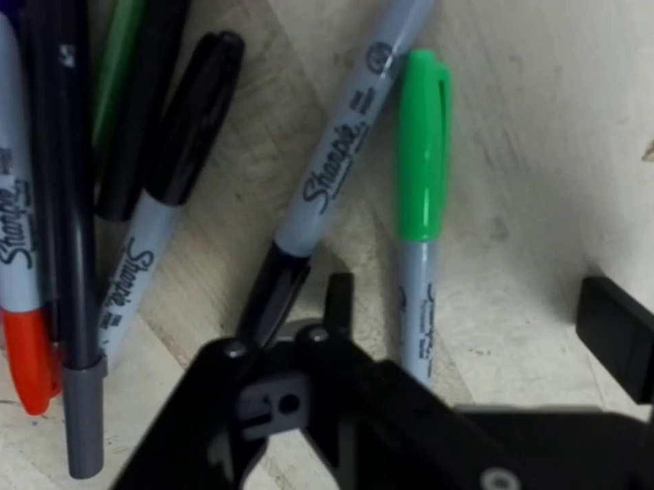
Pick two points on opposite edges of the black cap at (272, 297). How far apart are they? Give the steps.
True span ≈ 1.4 cm
Edges: (252, 289), (292, 306)
Span in pixels = √((292 − 252)² + (306 − 289)²) = 43 px
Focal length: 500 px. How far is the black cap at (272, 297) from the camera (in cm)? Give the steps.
Depth = focal length × true span / span in pixels = 500 × 1.4 / 43 = 16.3 cm
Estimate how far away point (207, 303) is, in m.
0.172
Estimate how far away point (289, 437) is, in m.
0.199
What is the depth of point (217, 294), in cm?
17.0
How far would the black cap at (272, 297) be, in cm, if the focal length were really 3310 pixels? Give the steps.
Depth = focal length × true span / span in pixels = 3310 × 1.4 / 43 = 107.8 cm
